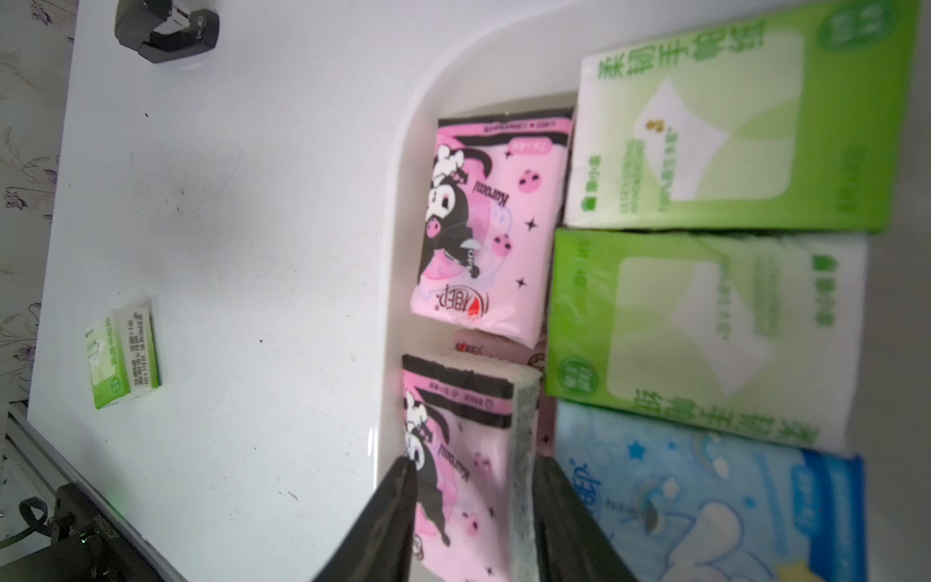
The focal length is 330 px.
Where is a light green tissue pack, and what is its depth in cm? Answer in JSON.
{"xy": [706, 330], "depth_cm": 8.5}
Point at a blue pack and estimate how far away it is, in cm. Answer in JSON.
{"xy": [706, 506], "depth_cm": 8.6}
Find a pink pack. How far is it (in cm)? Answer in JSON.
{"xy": [499, 158], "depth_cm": 10.9}
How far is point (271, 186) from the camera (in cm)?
24.4
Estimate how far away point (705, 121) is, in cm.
8.6
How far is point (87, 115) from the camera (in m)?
0.374
